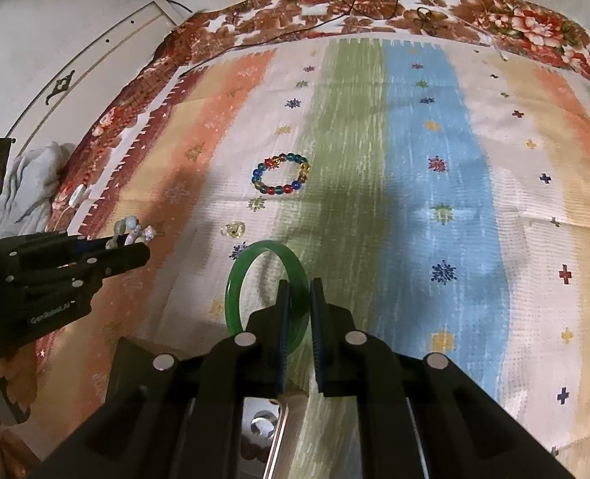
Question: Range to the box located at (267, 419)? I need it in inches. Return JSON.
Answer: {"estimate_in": 7.0}

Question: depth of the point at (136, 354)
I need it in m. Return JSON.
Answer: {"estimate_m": 0.153}

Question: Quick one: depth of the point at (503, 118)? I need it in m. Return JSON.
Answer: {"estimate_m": 0.243}

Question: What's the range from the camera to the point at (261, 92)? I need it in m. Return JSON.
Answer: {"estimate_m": 0.388}

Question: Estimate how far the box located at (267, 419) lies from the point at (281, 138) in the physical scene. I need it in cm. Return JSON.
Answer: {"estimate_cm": 31.2}

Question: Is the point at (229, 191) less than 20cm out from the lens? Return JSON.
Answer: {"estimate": false}

